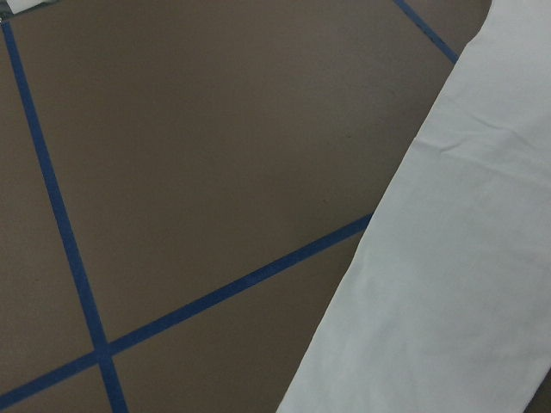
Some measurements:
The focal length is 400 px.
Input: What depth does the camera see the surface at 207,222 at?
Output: 33.6 centimeters
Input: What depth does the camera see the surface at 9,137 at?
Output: 37.9 centimeters
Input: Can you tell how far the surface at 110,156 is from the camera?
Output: 36.7 centimeters
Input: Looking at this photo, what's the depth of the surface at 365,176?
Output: 34.9 centimeters
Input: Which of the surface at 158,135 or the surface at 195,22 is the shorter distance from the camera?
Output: the surface at 158,135
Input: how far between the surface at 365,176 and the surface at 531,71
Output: 20.7 centimeters
